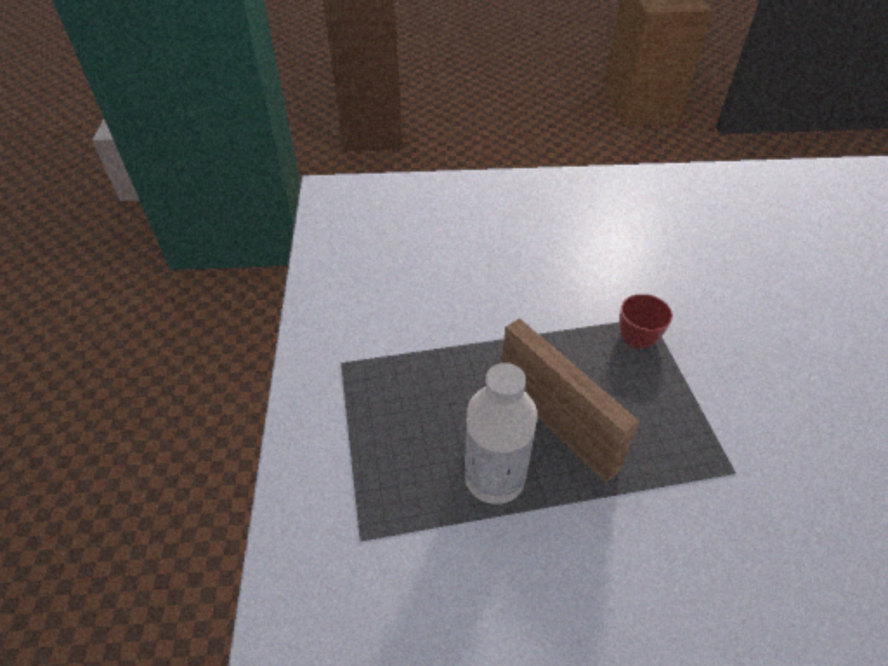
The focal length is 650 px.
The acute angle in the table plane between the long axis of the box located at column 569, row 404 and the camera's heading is 37 deg.
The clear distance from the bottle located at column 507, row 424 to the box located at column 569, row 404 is 1.9 inches.
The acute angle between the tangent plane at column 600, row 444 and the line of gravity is 0 deg.
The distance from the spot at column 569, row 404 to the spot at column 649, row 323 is 7.5 inches.
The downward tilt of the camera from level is 49 deg.
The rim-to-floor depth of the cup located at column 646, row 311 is 1.5 inches.
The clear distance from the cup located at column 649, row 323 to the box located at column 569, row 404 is 4.5 inches.
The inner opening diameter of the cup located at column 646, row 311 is 2.0 inches.
